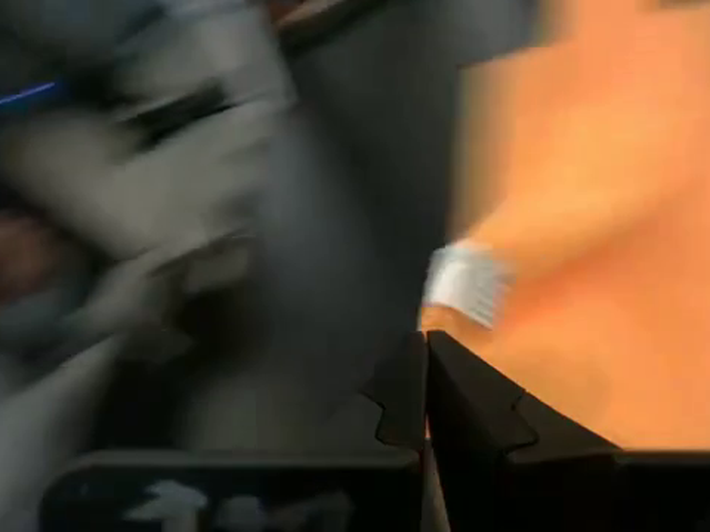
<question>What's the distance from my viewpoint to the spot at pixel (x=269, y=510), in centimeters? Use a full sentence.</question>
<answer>The range from the camera to the spot at pixel (x=269, y=510) is 3.6 cm.</answer>
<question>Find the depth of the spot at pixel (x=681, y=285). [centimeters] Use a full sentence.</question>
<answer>The camera sees the spot at pixel (x=681, y=285) at a depth of 18.0 cm.</answer>
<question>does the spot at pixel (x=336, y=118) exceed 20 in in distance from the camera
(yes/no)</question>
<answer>No.</answer>
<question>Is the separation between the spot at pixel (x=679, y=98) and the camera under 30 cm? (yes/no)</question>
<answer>Yes.</answer>
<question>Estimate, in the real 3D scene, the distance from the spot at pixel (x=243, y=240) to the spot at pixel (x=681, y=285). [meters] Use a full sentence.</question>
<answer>The distance separating the spot at pixel (x=243, y=240) and the spot at pixel (x=681, y=285) is roughly 0.301 m.</answer>
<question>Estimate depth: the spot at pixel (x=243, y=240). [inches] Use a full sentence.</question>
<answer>The camera is separated from the spot at pixel (x=243, y=240) by 15.3 in.</answer>
